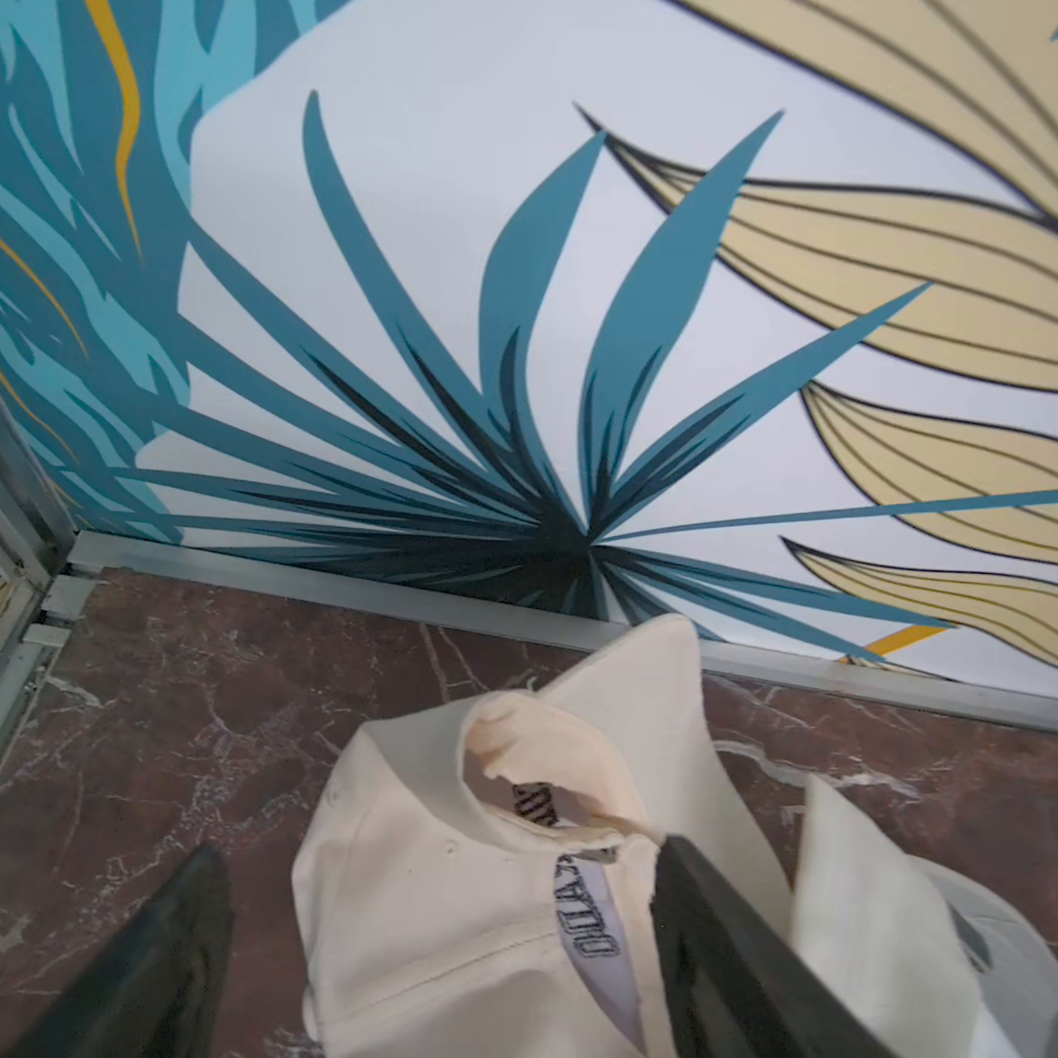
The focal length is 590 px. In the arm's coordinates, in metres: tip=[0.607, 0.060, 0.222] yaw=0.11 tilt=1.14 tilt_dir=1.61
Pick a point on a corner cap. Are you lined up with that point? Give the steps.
Corner cap: pixel (447, 916)
Going straight down, the gripper lands at: (371, 954)
Offset right in the picture ≈ 0.032 m
Offset up in the picture ≈ 0.015 m
Picture right, in the arm's axes = (cos(yaw), sin(yaw)) = (cos(0.11), sin(0.11)) = (0.994, 0.110)
Picture up, in the arm's axes = (-sin(yaw), cos(yaw)) = (-0.110, 0.994)
Move = offset right × picture right + offset up × picture up = 0.032 × (0.994, 0.110) + 0.015 × (-0.110, 0.994) = (0.030, 0.018) m
Target = tip + move = (0.607, 0.060) + (0.030, 0.018) = (0.637, 0.078) m
Distance to move = √(0.030² + 0.018²) = 0.035 m
Lined up (within 0.02 m)? 0.035 ≥ 0.02, so no
